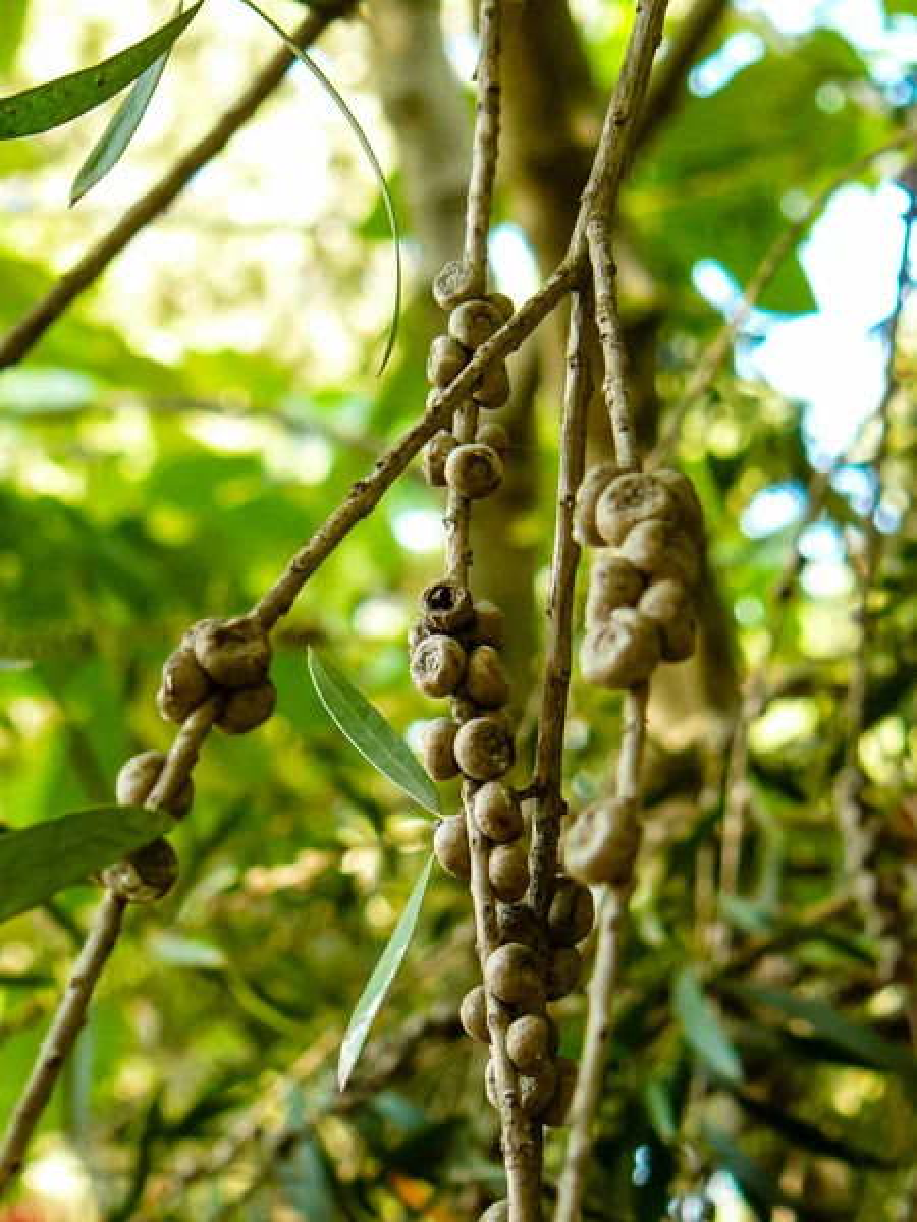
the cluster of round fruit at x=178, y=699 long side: 0.025 m.
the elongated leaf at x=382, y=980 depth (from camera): 0.160 m.
